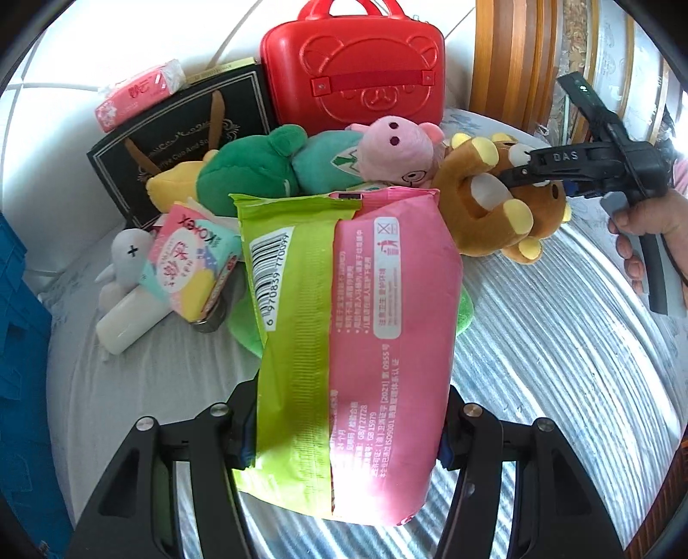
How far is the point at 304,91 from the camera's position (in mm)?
284

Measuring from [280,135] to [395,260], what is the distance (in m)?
0.231

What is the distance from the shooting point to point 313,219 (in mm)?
100

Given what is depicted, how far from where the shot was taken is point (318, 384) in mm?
75

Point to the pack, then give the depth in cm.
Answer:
(344, 344), 7.8 cm

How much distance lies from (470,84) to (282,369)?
0.907 m

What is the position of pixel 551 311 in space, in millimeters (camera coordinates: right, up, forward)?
(211, -20, 205)

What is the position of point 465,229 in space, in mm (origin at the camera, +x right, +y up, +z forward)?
(105, 53, 207)

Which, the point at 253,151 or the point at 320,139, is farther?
the point at 320,139

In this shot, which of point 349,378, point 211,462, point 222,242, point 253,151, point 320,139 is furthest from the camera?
point 320,139

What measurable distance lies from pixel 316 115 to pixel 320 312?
0.352 meters

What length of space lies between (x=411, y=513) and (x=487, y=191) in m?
0.229

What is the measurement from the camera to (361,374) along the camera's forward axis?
0.075 meters

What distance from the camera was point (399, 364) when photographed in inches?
2.98

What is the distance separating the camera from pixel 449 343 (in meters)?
0.080

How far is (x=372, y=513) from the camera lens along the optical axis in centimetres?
7.0

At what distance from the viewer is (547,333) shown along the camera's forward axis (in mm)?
194

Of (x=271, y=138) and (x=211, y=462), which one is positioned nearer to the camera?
(x=211, y=462)

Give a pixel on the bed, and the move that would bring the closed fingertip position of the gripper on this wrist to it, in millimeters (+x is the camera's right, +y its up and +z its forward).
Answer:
(559, 344), offset (206, -16, 55)
